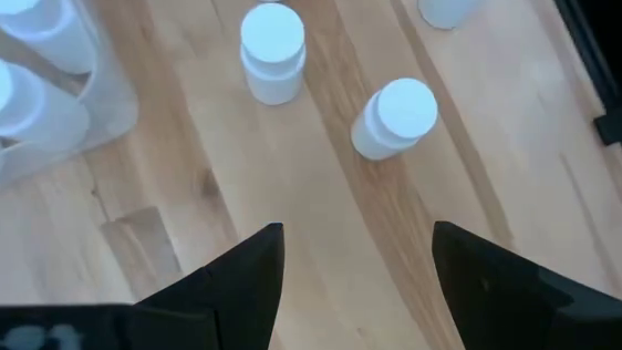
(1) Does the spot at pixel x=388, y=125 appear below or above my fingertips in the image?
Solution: above
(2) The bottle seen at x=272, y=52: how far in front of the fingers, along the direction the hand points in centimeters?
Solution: about 11.2 cm
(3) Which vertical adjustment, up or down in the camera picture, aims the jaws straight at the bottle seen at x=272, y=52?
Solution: up
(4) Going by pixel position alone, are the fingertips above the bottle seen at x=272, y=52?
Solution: no
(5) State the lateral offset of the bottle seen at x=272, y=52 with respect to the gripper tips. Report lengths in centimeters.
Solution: 4.2 cm left
